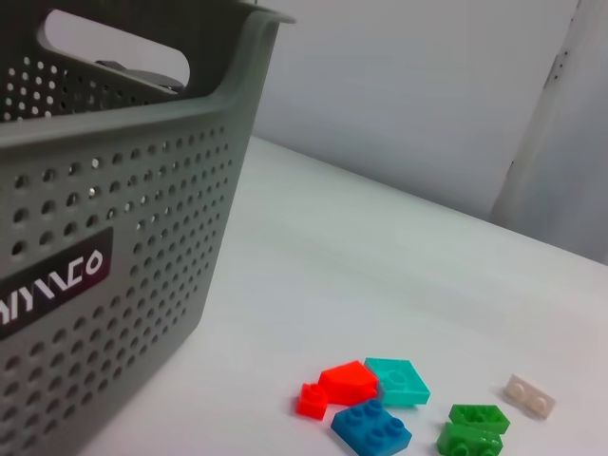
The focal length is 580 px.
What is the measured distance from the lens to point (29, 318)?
182mm

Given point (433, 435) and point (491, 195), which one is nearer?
point (433, 435)

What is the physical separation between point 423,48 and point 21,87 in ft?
1.76

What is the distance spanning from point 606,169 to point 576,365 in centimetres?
40.4

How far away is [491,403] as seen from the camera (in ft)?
1.25

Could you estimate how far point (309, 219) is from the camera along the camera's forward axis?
602 mm

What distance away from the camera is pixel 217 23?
338 millimetres

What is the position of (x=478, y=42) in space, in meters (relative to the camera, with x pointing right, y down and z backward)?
(0.232, -0.244, -0.751)

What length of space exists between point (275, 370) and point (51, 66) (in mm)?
246

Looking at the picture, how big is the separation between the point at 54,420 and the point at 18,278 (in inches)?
2.90

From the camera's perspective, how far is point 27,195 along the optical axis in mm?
162

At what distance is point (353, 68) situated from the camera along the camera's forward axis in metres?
0.80

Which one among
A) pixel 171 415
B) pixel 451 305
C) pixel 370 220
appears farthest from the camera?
pixel 370 220

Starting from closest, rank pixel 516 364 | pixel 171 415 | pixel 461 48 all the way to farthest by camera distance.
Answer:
pixel 171 415 → pixel 516 364 → pixel 461 48

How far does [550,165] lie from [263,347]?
1.861ft

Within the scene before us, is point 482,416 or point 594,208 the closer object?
point 482,416

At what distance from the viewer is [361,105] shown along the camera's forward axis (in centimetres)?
81.2

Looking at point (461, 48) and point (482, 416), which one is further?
point (461, 48)

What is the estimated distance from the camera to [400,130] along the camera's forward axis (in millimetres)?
809

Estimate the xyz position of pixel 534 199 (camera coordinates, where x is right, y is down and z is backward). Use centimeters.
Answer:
(32.3, -4.5, -79.7)

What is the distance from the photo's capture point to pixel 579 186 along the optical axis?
77.9 centimetres

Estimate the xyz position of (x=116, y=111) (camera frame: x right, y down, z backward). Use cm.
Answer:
(-5.8, -3.8, -18.5)

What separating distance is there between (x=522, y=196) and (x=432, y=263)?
0.956ft
